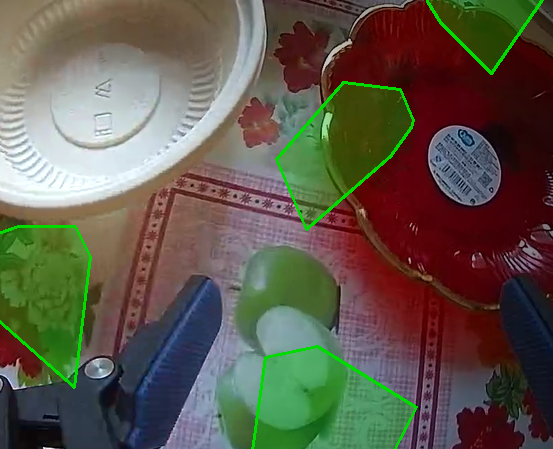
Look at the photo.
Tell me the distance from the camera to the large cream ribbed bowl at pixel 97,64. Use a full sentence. The camera is separated from the large cream ribbed bowl at pixel 97,64 by 18.5 centimetres.
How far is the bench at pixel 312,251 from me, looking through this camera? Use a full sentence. In this image, the depth of the bench at pixel 312,251 is roughly 17.7 centimetres.
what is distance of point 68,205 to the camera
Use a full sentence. Seen from the camera, point 68,205 lies at a depth of 12.0 centimetres.
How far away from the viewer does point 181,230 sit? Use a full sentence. Point 181,230 sits 17.2 centimetres from the camera.
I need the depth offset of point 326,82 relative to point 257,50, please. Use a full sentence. From the viewpoint, point 326,82 is farther than point 257,50 by approximately 2.3 centimetres.
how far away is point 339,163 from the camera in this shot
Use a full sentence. The camera is separated from point 339,163 by 16.1 centimetres.
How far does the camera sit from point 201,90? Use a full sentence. As far as I can tell, point 201,90 is 18.6 centimetres from the camera.
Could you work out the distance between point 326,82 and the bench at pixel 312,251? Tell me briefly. Straight-line distance, point 326,82 to the bench at pixel 312,251: 7.0 centimetres.
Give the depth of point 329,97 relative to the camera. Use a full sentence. Relative to the camera, point 329,97 sits at a depth of 16.6 centimetres.
